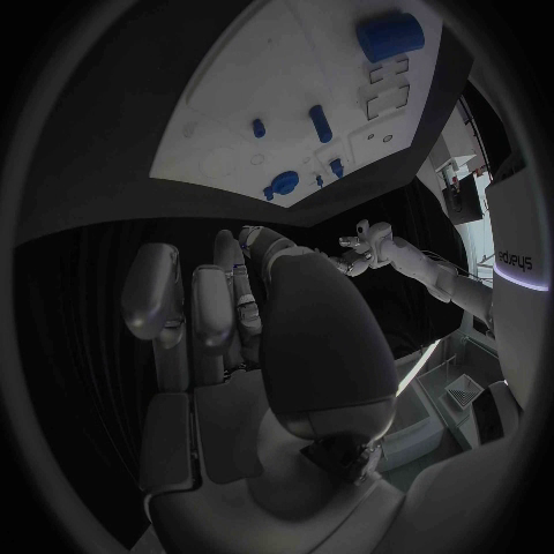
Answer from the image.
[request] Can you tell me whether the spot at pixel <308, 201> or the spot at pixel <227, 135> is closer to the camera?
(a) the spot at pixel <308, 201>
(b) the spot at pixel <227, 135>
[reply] (b) the spot at pixel <227, 135>
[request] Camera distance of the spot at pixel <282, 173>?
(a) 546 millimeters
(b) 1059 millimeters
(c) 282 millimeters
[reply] (c) 282 millimeters
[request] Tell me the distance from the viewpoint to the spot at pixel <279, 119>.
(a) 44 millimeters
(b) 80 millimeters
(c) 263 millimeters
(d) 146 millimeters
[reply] (d) 146 millimeters
